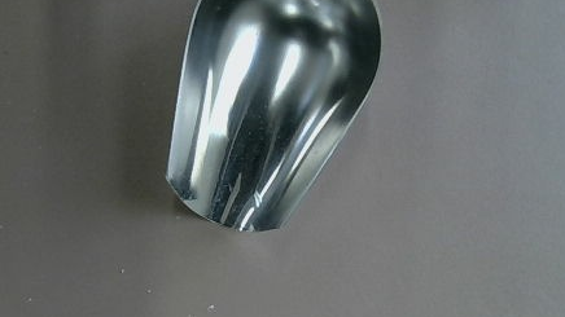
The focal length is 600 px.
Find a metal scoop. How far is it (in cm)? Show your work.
Location: (285, 40)
Edges: (186, 56), (365, 97)
Apparent span = √((365 - 186)² + (97 - 56)²) = 184 px
True span ≈ 9.3 cm
Depth = focal length · true span / apparent span = 600 · 9.3 / 184 = 30.3 cm
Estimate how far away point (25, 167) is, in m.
0.334
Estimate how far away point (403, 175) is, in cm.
34.2
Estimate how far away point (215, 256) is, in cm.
33.9
